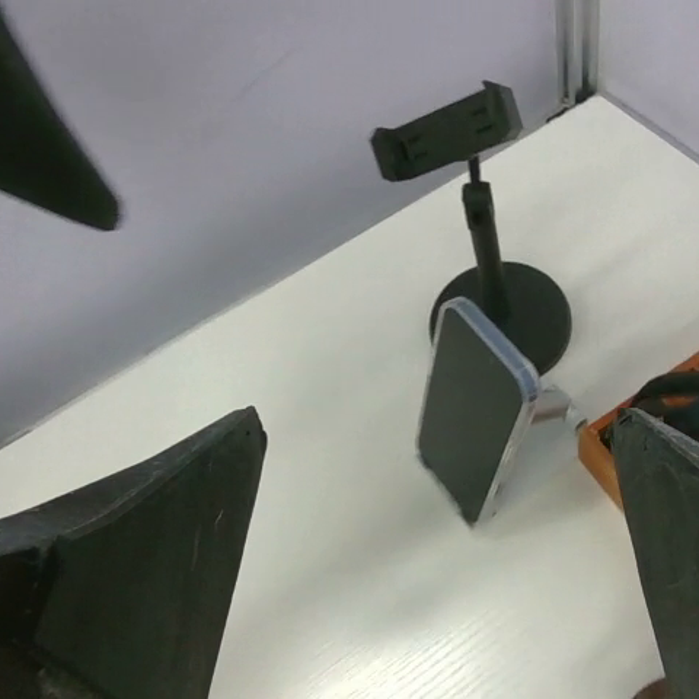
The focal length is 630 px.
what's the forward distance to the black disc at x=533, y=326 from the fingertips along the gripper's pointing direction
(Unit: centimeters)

24.0 cm

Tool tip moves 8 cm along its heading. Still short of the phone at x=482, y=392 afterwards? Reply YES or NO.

YES

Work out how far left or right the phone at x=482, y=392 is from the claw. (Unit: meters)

right 0.023 m

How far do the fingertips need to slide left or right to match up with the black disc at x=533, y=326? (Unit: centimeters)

right 7.2 cm

